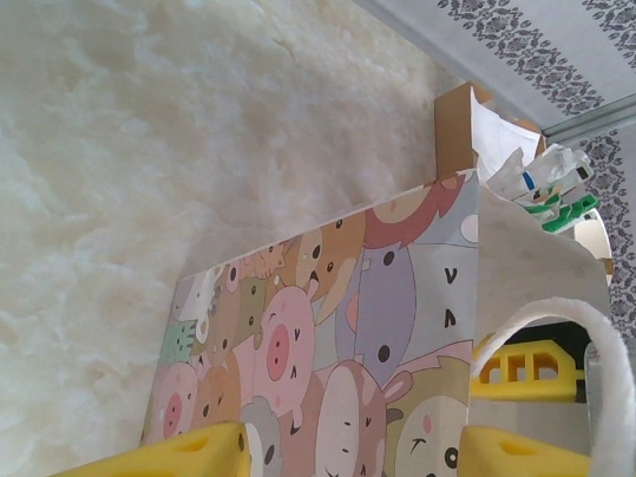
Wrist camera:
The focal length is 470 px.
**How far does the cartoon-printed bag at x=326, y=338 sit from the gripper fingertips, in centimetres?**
I'd put it at 9.5 cm.

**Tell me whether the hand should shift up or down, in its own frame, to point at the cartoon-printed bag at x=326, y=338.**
Move the gripper down.

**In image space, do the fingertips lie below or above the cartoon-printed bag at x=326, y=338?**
The fingertips appear below the cartoon-printed bag at x=326, y=338 in the 2D image.

